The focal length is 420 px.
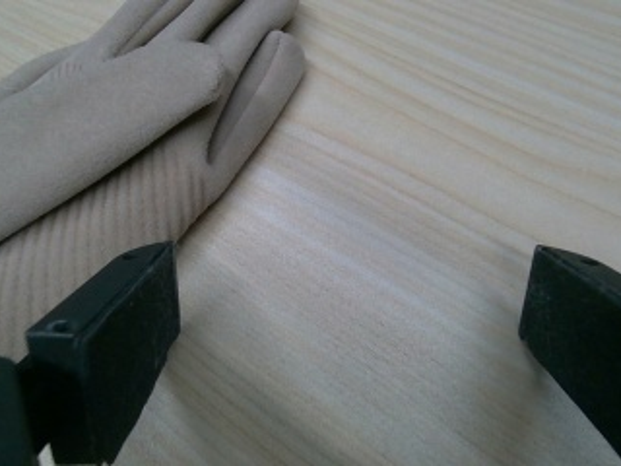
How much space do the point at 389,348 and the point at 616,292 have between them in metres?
0.049

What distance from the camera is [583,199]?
122 millimetres

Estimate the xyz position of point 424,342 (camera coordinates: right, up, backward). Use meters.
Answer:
(0.028, -0.027, -0.103)

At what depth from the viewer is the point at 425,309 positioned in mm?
107

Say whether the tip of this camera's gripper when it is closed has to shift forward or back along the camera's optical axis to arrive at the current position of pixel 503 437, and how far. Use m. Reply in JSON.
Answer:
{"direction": "back", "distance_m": 0.019}

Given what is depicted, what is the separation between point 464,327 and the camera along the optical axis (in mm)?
105

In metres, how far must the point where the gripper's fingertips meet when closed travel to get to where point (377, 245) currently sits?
0.012

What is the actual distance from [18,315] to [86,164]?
0.128 feet

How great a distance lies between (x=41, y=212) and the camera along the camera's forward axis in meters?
0.104

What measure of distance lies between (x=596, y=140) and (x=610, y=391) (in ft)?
0.306

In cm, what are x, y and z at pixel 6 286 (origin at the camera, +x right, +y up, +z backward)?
(-6.5, -1.1, -8.8)

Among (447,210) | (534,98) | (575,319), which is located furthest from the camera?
(534,98)

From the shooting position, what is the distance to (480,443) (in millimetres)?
93

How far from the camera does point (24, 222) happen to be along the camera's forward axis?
103mm

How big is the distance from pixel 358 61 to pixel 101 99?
0.085 meters

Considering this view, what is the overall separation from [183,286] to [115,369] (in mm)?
48

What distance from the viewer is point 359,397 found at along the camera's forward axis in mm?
97

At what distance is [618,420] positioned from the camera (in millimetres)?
67

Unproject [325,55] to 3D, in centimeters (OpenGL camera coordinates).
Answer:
(0.5, 6.3, -15.0)

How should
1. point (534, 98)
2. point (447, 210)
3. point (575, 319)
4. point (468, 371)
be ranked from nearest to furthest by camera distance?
point (575, 319), point (468, 371), point (447, 210), point (534, 98)

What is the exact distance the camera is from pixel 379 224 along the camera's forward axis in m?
0.118

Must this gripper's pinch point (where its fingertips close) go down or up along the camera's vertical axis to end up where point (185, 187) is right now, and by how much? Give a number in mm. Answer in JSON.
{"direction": "up", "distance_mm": 21}

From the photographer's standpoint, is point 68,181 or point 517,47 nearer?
point 68,181

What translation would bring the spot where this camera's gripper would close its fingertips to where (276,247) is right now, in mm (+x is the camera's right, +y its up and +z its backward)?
(-17, 5, -2)

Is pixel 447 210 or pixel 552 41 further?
pixel 552 41

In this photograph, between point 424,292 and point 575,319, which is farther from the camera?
point 424,292

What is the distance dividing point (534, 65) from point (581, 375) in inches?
4.56
